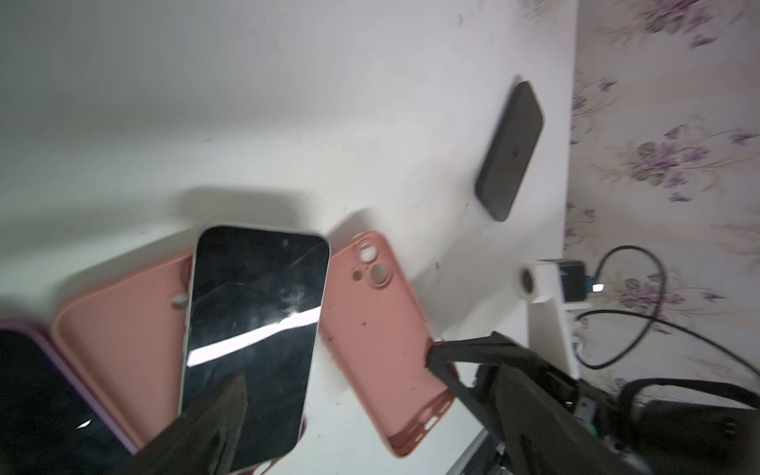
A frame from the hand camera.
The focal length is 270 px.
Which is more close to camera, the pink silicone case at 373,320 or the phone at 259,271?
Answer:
The phone.
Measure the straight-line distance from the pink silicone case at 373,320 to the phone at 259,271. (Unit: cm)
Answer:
10.0 centimeters.
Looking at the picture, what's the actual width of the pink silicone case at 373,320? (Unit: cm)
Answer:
7.8 centimeters.
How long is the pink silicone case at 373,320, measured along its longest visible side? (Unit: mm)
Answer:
159 millimeters.
